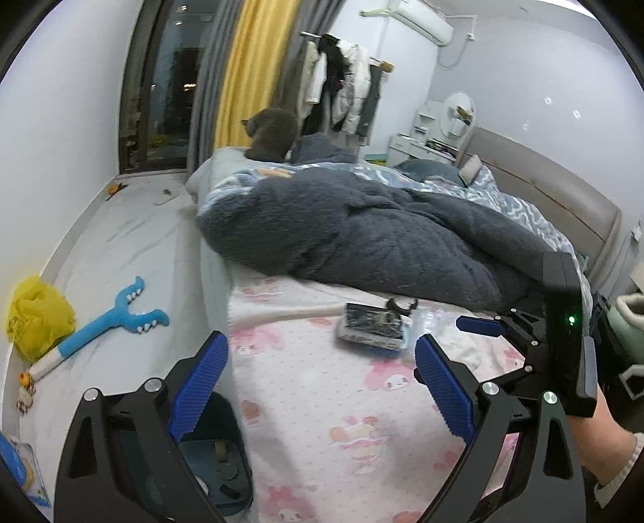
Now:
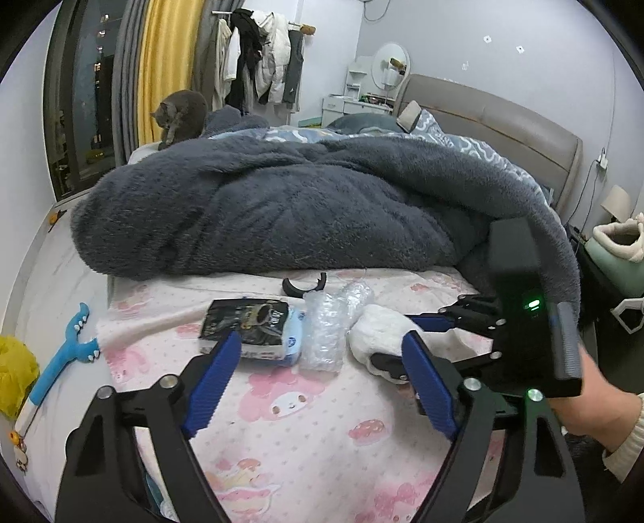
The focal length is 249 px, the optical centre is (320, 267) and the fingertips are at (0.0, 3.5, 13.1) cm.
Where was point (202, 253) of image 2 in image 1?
[330, 266]
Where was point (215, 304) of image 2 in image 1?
[350, 306]
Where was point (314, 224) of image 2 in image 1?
[414, 262]
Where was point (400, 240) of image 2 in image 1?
[467, 286]
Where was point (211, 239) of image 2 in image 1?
[341, 257]
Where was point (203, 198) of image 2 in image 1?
[341, 224]
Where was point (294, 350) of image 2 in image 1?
[404, 346]
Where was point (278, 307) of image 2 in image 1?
[397, 316]
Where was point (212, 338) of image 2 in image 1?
[355, 328]
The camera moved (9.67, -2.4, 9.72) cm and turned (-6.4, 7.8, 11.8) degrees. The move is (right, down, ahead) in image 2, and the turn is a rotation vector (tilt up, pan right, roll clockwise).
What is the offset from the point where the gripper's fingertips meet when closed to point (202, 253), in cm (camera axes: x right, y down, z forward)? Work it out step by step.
In image 1: (330, 266)
Lens distortion: too large to triangulate
Estimated depth ≈ 26.2 cm
Right of the camera ≈ -13.6 cm
Down from the camera ≈ -1.6 cm
Offset = (right, down, depth) - fingertips = (-13.6, -1.6, 26.2) - (0.0, 3.5, 13.1) = (-13.6, -5.1, 13.1) cm
Between the fingers? no
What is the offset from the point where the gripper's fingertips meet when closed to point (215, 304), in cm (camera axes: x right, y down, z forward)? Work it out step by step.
In image 1: (350, 306)
Lens distortion: too large to triangulate
Estimated depth ≈ 21.1 cm
Right of the camera ≈ -9.6 cm
Down from the camera ≈ 3.4 cm
Offset = (right, down, depth) - fingertips = (-9.6, 3.4, 21.1) - (0.0, 3.5, 13.1) = (-9.6, -0.1, 8.0) cm
Between the fingers? no
